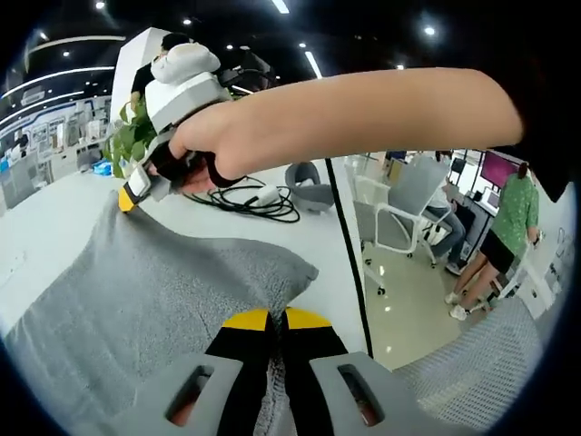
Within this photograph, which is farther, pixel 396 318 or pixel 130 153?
pixel 396 318

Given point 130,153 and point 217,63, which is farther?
point 130,153

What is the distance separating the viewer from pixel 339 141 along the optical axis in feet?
0.331

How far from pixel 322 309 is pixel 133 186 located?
0.847 feet

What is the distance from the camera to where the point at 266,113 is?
98 millimetres

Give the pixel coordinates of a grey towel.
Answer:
[154,291]

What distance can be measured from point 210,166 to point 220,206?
0.844 feet

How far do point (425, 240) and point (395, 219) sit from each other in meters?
1.178

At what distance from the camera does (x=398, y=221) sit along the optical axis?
47.64 inches

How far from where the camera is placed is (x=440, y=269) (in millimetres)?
1677

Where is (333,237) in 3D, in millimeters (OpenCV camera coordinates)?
(102, 33, 388)

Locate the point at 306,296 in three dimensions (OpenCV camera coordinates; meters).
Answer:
(0.030, 0.101, 0.245)

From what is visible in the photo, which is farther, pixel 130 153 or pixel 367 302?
pixel 367 302

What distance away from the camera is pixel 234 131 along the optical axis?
10.8 cm

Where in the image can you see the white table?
(54, 228)

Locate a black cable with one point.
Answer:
(256, 213)

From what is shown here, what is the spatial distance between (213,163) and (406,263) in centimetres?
208.6

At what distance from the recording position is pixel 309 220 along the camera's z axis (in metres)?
0.436

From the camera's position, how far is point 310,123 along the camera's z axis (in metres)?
0.096

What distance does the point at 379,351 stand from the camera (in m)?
0.925
